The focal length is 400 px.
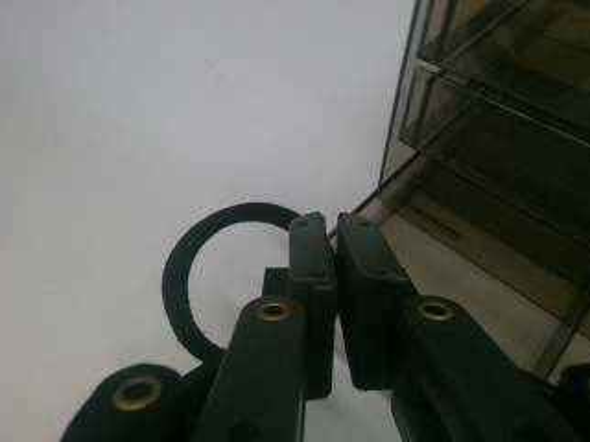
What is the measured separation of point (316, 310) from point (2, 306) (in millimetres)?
141

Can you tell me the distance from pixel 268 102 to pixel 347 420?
16.1 centimetres

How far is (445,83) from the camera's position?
119 millimetres

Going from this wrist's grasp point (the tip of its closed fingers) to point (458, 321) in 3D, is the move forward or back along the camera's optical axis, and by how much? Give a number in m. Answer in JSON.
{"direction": "back", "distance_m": 0.050}

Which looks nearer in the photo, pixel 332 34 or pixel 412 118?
pixel 412 118

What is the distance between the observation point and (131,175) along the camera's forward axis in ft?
0.618

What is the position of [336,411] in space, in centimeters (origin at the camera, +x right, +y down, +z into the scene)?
(1.3, 6.0, 12.5)

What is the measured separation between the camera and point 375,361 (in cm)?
7.3

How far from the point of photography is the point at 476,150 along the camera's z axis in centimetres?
12.7

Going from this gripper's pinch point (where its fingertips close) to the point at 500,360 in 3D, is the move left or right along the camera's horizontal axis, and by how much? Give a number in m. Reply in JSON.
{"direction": "right", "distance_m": 0.022}

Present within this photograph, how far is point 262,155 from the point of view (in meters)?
0.194

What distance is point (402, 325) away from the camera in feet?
0.215

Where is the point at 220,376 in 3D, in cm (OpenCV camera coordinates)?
(-1.0, 2.0, 5.2)

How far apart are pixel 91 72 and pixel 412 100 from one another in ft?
0.664

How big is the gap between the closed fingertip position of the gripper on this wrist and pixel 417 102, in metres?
0.058

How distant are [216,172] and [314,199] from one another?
49 millimetres

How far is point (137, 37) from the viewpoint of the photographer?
0.860 feet

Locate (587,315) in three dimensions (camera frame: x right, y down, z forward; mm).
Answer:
(102, 33, 142)

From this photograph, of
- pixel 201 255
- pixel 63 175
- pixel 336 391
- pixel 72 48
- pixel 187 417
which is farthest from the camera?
pixel 72 48

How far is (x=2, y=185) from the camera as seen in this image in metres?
0.186

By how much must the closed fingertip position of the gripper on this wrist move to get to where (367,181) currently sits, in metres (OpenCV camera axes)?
(0.027, -0.024, 0.070)

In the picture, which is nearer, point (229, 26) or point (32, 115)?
point (32, 115)

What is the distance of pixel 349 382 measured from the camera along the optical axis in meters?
0.130

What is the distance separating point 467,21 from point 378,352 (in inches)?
3.54

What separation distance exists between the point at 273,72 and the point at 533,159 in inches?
6.26

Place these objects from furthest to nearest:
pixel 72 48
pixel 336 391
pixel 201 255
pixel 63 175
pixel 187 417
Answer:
pixel 72 48 > pixel 63 175 > pixel 201 255 > pixel 336 391 > pixel 187 417
